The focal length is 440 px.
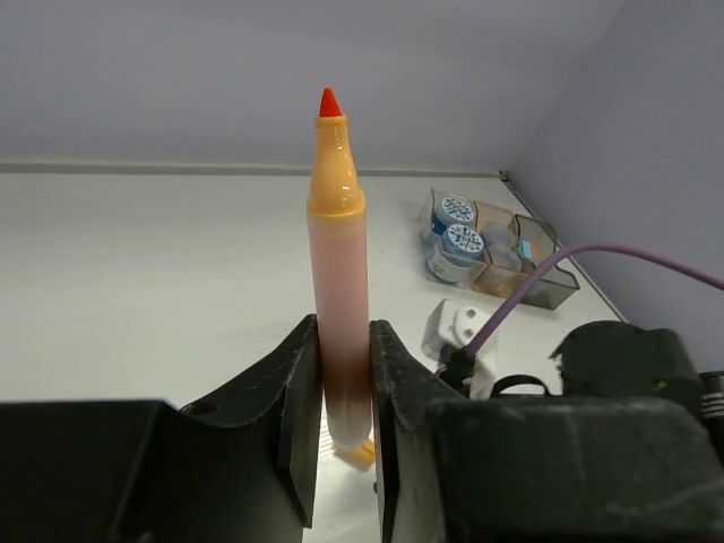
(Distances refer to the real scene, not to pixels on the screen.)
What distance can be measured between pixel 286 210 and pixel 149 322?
0.269 metres

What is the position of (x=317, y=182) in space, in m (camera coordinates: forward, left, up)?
(0.097, 0.011, 0.021)

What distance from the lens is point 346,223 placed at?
9.9cm

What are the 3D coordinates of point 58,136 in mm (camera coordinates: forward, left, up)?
(576, 404, 187)

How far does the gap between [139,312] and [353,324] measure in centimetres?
43.6

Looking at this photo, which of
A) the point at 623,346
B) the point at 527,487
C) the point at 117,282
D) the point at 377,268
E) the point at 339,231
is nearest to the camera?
the point at 527,487

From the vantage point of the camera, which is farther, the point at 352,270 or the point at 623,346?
the point at 623,346

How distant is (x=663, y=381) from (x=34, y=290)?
0.549m

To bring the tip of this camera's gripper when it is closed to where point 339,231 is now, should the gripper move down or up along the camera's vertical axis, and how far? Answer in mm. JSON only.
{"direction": "up", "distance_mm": 27}

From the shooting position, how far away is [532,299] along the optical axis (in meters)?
0.716

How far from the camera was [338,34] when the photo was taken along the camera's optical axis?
62.3 cm

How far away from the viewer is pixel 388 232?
719 millimetres

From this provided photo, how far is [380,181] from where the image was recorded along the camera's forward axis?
0.808 metres

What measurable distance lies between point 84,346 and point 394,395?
1.486 feet

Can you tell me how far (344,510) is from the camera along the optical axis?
412mm

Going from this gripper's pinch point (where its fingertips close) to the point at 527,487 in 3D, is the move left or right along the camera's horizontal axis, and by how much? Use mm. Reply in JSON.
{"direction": "right", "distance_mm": 17}

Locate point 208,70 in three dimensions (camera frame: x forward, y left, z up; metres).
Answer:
(0.590, 0.210, 0.279)

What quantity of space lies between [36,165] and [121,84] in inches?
6.07

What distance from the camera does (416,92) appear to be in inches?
29.95

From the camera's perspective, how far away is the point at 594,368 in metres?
0.255

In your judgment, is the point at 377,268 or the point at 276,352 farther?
the point at 377,268

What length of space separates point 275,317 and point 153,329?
135 millimetres

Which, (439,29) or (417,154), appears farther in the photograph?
(417,154)

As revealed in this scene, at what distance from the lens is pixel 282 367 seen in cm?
9.9

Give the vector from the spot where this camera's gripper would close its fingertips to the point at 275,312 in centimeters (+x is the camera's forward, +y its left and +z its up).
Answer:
(38.9, 10.3, -2.6)

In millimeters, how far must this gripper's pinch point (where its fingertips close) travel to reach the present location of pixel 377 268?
507

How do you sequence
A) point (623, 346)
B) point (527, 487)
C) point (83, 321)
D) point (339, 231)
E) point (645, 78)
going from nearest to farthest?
point (527, 487) → point (339, 231) → point (623, 346) → point (83, 321) → point (645, 78)
